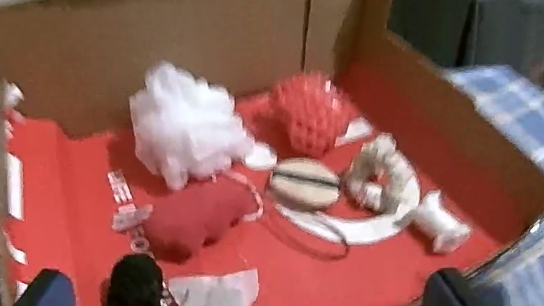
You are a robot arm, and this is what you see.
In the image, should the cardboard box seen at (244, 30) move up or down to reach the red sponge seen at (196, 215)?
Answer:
down
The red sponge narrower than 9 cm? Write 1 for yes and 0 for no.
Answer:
1
